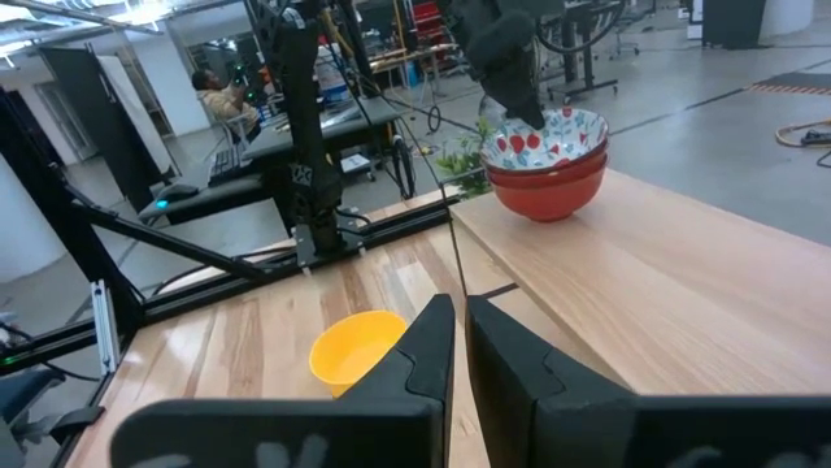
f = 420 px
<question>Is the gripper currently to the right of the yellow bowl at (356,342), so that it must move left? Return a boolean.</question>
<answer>True</answer>
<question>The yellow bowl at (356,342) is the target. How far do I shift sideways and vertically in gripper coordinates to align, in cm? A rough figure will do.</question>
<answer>9 centimeters to the left, 25 centimeters down</answer>
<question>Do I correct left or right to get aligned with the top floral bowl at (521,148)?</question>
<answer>Right</answer>
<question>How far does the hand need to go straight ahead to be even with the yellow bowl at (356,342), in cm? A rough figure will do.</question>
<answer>About 34 centimeters</answer>
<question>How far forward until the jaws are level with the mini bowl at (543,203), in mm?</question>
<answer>About 289 millimeters</answer>
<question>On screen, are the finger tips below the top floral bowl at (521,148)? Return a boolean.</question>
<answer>True</answer>
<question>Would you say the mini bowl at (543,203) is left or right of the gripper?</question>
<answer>Right</answer>
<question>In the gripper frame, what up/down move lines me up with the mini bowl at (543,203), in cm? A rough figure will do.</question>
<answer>5 centimeters down</answer>
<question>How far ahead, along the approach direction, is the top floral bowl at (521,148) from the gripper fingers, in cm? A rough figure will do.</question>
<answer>About 37 centimeters</answer>
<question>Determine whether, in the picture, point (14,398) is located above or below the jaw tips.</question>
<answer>Below</answer>
